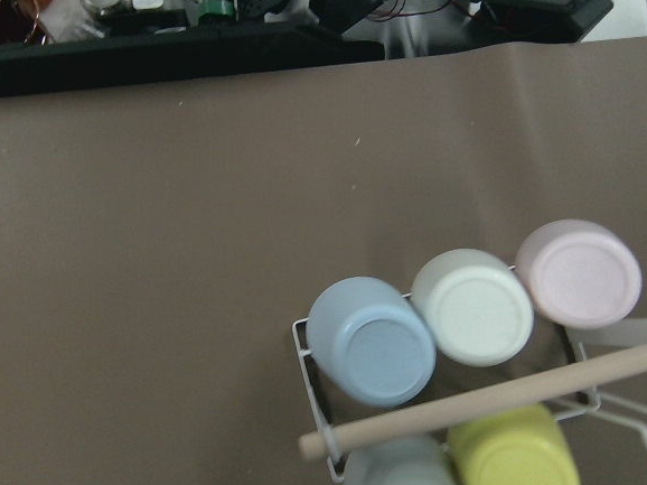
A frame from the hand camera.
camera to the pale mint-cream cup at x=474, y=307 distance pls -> Depth: 29.0 cm.
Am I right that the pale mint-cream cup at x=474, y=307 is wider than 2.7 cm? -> yes
